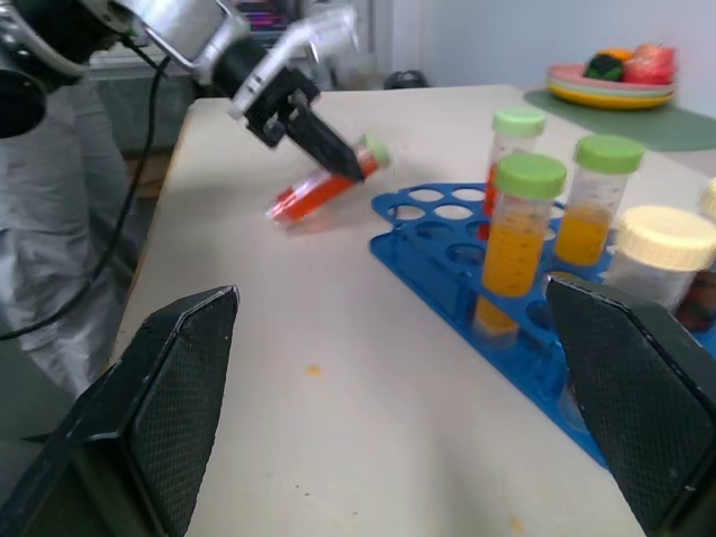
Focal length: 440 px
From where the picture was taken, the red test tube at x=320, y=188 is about 367 mm away.
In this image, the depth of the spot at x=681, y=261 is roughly 160 mm.
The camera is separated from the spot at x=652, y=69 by 689 mm.
